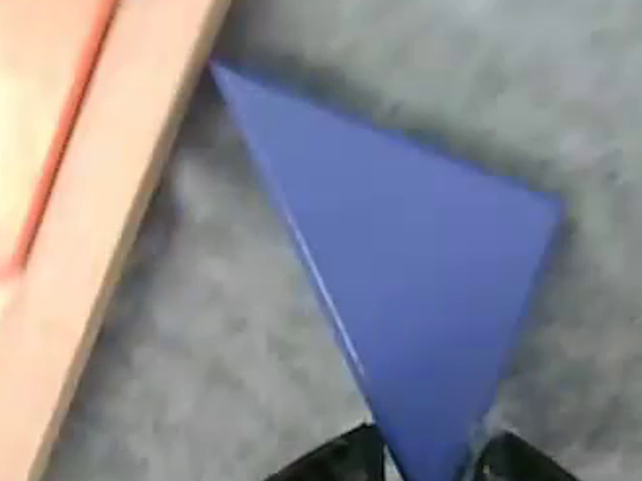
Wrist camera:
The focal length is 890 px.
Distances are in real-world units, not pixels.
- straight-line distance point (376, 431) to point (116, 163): 2 in
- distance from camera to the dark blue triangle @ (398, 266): 5 in
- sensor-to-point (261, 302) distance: 5 in
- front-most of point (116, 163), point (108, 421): Point (116, 163)
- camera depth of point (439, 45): 5 in
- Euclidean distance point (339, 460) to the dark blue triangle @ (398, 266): 1 in
